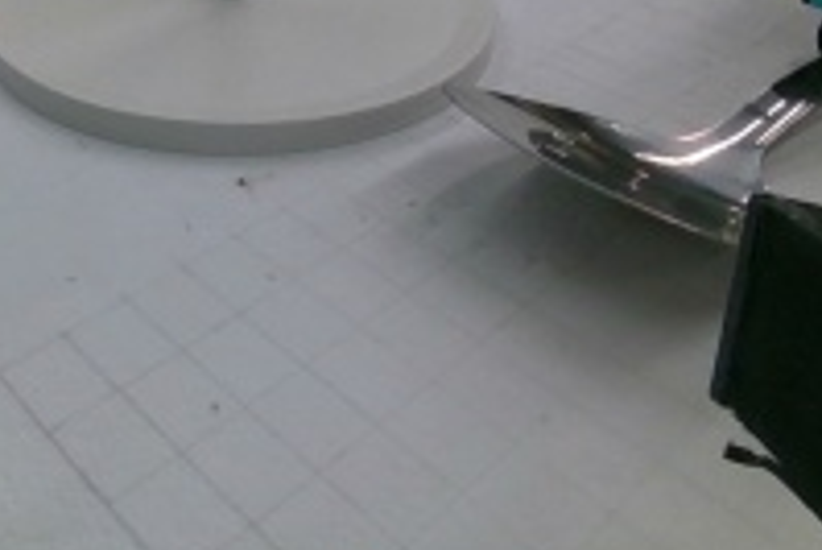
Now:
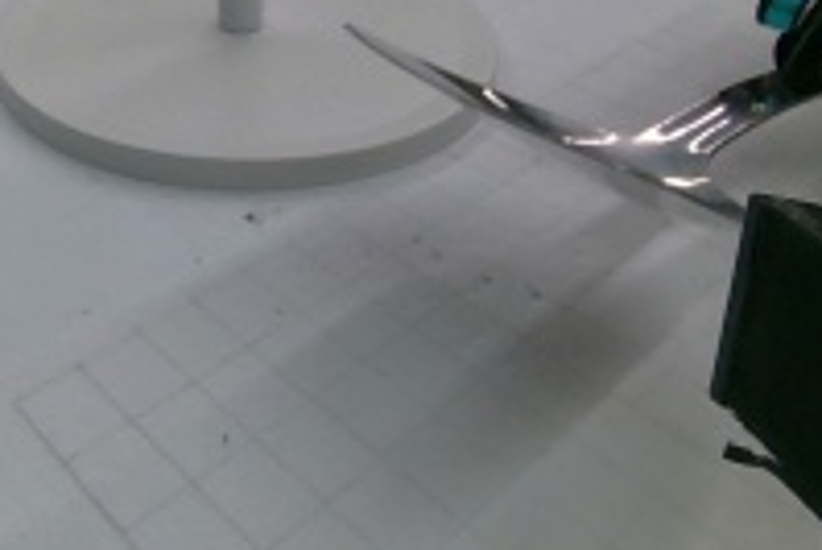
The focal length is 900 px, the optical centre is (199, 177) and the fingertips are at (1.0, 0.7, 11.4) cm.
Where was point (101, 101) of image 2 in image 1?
[89, 67]
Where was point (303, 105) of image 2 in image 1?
[296, 68]
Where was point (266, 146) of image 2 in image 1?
[258, 110]
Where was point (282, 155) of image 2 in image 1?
[275, 118]
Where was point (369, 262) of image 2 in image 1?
[364, 227]
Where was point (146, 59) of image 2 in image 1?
[135, 24]
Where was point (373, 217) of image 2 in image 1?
[368, 181]
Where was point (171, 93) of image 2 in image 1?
[161, 58]
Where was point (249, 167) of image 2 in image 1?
[241, 131]
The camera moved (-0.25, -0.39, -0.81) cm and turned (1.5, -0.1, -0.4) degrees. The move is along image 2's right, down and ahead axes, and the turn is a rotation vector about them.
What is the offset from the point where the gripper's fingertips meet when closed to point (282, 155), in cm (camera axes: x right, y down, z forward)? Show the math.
Same point in image 1: (275, 118)
Lens distortion: small
Without the rotation = (275, 118) rotated by (-1.5, 0.1, 0.4) degrees = (277, 142)
Disparity in y = 142 − 155 = -13 px
Pixels from centre = 142 − 177 = -35 px
Depth = (focal length × move down − pixels from centre × move ahead) ÷ disparity = (900 × (-0.39) − (-35) × (-0.81)) ÷ (-13) = (-351 − 28.35) ÷ (-13) = -379.35 ÷ (-13) = 29.2 cm
Right of the camera = (x − centre x) × depth ÷ focal length = (282 − 199) × 29.2 ÷ 900 = 2.7 cm
Down from the camera = (y − centre y) × depth ÷ focal length = (155 − 177) × 29.2 ÷ 900 = -0.7 cm
Offset = (right, down, depth) − fingertips = (2.7, -0.7, 29.2) − (1.0, 0.7, 11.4) = (1.7, -1.4, 17.8) cm
Between the fingers? no
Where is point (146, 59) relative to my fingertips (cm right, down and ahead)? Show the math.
Same point in image 1: (135, 24)
Lens distortion: small, but the shift is too small to rely on once the turn is undone
Estimated depth ≈ 35.9 cm
Right of the camera = (x − centre x) × depth ÷ focal length = (146 − 199) × 35.9 ÷ 900 = -2.1 cm
Down from the camera = (y − centre y) × depth ÷ focal length = (59 − 177) × 35.9 ÷ 900 = -4.7 cm
Offset = (right, down, depth) − fingertips = (-2.1, -4.7, 35.9) − (1.0, 0.7, 11.4) = (-3.1, -5.4, 24.5) cm
Between the fingers? no
